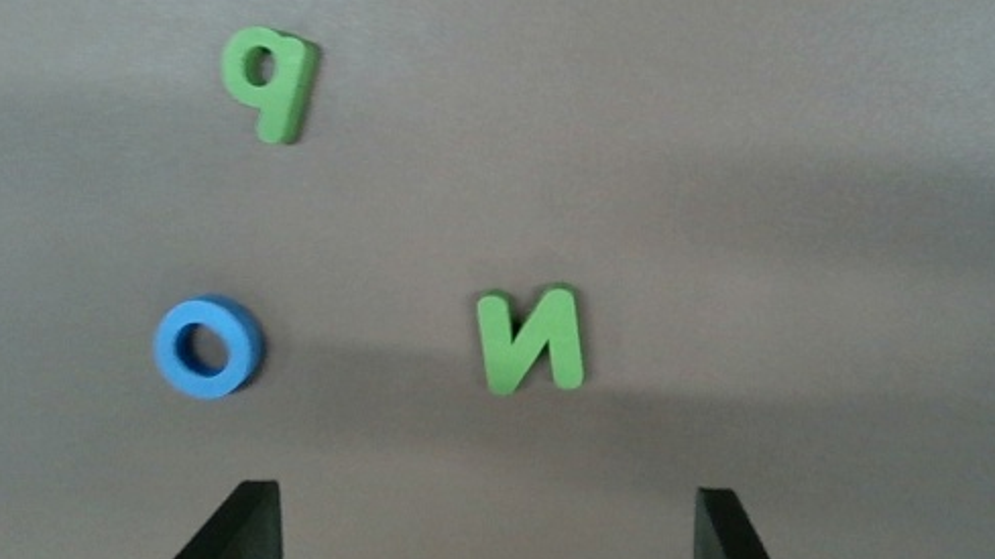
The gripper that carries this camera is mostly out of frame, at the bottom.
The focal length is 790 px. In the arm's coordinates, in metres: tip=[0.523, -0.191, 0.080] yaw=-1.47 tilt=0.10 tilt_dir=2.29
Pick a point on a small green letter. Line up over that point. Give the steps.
Small green letter: at (552, 328)
Going straight down, the gripper lands at: (528, 388)
Gap right in the picture: about 0.008 m
Gap up in the picture: about 0.022 m
Picture right, in the arm's axes = (cos(yaw), sin(yaw)) = (cos(-1.47), sin(-1.47)) = (0.101, -0.995)
Picture up, in the arm's axes = (-sin(yaw), cos(yaw)) = (0.995, 0.101)
Move = gap right * picture right + gap up * picture up = 0.008 * (0.101, -0.995) + 0.022 * (0.995, 0.101) = (0.023, -0.006) m
New position = tip + move = (0.523, -0.191) + (0.023, -0.006) = (0.546, -0.197) m
Distance to move = sqrt(0.023^2 + (-0.006)^2) = 0.024 m
Lined up already (within 0.02 m)? 0.024 >= 0.02, so no
